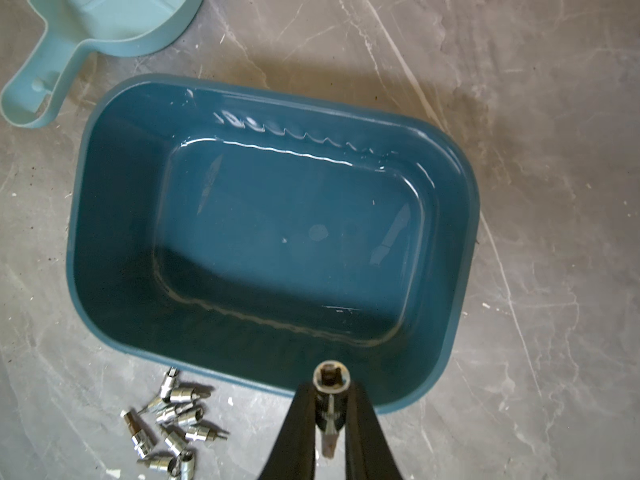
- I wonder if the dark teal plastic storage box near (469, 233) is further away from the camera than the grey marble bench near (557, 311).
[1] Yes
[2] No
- 2
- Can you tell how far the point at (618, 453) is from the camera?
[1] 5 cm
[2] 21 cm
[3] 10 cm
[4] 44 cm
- 2
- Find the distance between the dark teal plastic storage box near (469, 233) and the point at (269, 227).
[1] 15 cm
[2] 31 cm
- 1
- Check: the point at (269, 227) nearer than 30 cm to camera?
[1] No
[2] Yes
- 2
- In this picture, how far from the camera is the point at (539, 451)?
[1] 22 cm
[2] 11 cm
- 1
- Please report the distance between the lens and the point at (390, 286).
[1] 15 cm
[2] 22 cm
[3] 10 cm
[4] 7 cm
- 2
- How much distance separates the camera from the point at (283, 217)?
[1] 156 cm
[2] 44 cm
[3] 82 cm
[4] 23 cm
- 4
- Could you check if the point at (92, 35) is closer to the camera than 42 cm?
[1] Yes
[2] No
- 1
